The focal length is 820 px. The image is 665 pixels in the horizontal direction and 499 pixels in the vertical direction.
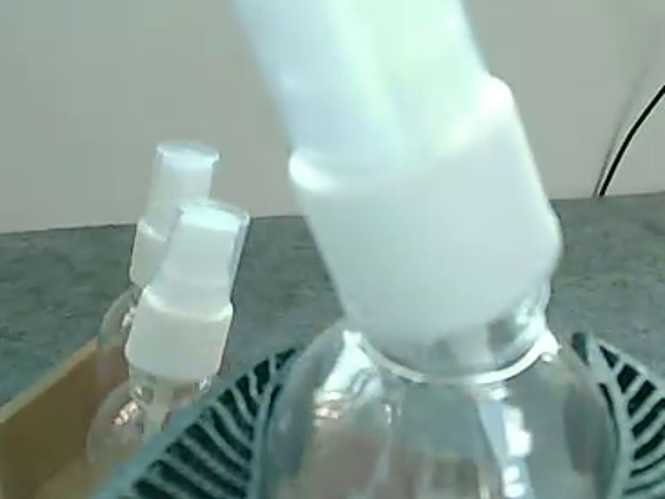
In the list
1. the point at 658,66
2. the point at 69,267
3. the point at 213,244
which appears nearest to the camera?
the point at 213,244

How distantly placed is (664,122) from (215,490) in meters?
0.516

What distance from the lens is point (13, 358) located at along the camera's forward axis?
37.0cm

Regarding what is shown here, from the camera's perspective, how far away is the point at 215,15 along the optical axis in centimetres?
42.8

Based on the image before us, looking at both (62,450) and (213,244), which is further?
(62,450)

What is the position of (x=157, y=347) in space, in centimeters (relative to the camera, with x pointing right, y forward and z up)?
(-4.1, 20.2, -2.3)

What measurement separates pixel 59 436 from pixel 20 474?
0.018 metres

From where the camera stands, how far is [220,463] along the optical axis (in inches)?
3.97

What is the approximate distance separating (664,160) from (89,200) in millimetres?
377

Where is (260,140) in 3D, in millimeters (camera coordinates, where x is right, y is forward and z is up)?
(-41, 471, 62)

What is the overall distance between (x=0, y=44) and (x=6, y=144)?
0.052m

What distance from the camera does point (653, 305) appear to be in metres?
0.440

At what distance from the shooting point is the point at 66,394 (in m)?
0.305

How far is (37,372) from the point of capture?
362 millimetres

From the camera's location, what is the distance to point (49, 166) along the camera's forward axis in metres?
0.446

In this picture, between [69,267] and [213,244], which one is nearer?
[213,244]

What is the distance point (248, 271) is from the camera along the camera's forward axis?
43.9 cm

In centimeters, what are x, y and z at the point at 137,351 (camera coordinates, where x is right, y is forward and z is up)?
(-4.6, 20.5, -2.4)

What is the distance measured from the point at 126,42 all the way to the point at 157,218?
0.220 meters

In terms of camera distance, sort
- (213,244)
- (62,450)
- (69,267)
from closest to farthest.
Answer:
(213,244)
(62,450)
(69,267)

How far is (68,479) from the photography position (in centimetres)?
31.2

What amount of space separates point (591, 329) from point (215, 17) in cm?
25.4
